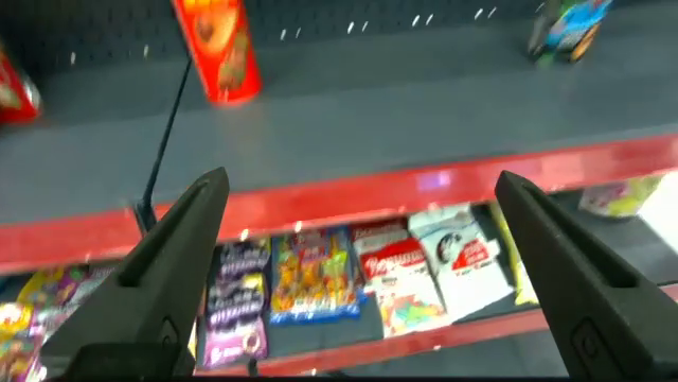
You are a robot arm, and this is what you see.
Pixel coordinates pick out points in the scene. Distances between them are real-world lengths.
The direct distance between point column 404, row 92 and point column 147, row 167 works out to 11.0 inches.
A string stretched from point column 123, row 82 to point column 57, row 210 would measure 9.1 inches.
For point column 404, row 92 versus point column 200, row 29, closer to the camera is point column 200, row 29.
